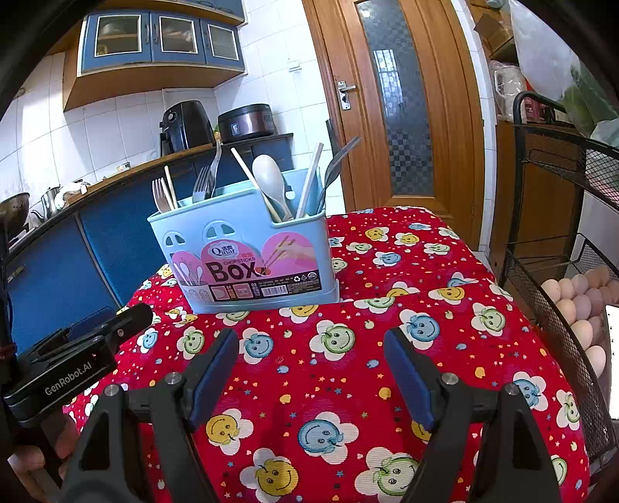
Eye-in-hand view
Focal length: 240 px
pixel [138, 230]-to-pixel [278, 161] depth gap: 676 millimeters
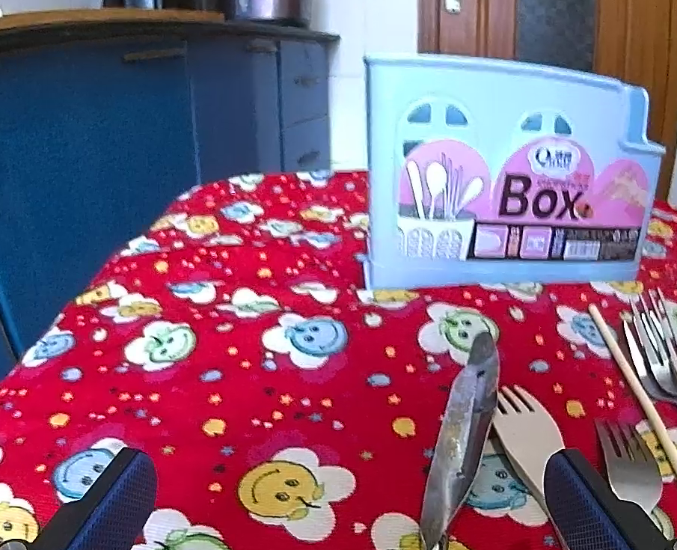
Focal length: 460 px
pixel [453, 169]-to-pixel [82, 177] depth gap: 318 millimeters
